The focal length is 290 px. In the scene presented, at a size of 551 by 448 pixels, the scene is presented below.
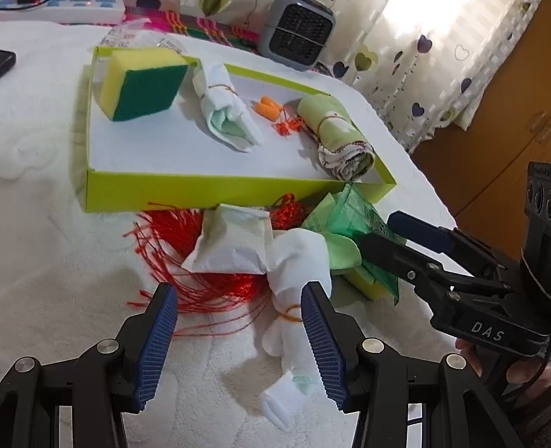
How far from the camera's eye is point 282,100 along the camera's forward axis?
1.061 feet

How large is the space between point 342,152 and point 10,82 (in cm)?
30.8

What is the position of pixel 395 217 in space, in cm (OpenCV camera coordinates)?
(9.8, -0.4, 22.5)

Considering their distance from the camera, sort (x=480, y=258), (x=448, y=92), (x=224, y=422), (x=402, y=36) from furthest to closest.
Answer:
(x=448, y=92) → (x=402, y=36) → (x=480, y=258) → (x=224, y=422)

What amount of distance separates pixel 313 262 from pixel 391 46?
2.565 feet

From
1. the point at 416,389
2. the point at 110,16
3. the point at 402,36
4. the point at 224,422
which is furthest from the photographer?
the point at 402,36

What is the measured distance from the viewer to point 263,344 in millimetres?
161

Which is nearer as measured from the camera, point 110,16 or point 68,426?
point 68,426

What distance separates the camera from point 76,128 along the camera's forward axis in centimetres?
17.0

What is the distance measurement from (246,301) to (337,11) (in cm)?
67.2

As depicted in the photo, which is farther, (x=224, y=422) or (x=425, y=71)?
(x=425, y=71)

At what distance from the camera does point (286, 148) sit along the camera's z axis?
276mm

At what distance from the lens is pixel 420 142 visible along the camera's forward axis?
105.5 cm

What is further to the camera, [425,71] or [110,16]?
[425,71]

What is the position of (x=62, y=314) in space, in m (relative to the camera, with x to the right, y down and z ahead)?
(-0.102, 0.046, 0.111)

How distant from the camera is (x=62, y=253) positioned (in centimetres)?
12.6

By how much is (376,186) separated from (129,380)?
25.7 centimetres

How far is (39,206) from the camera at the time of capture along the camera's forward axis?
13.0cm

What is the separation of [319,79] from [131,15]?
1.172 ft

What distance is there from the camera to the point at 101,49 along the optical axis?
0.602 ft

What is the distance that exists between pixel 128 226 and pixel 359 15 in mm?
672

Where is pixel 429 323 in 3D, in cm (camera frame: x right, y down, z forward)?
(15.5, 9.8, 25.3)

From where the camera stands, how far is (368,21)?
1.754ft
